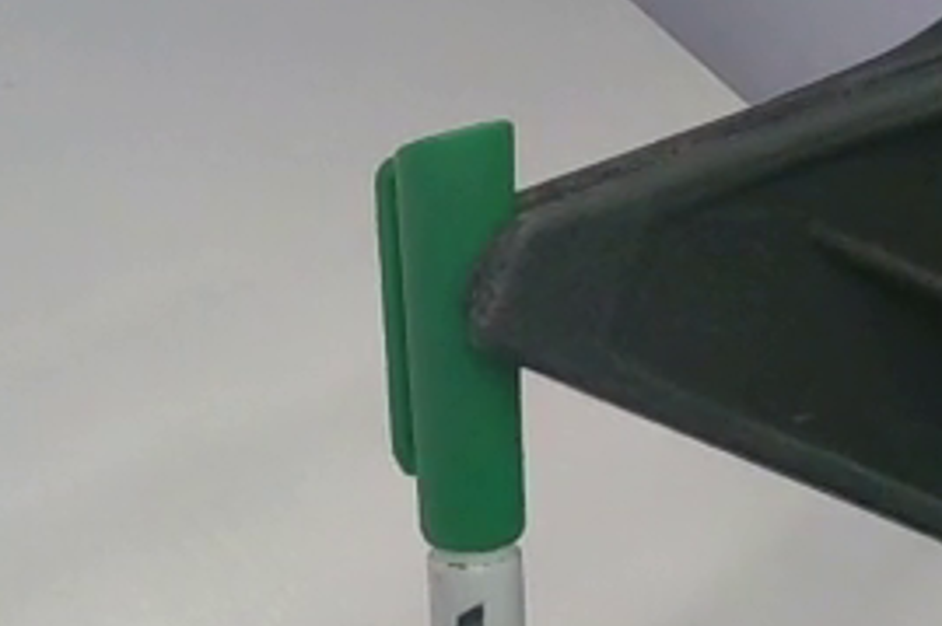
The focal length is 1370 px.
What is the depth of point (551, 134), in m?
0.582
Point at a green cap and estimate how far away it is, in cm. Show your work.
Pixel: (446, 190)
Endpoints: (443, 136), (456, 552)
Apparent size = √((456 - 443)² + (552 - 136)²) = 416 px
Physical size ≈ 3.9 cm
Distance from the camera = focal length · physical size / apparent size = 1370 · 3.9 / 416 = 12.8 cm
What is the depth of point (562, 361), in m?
0.130
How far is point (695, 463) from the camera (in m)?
0.484
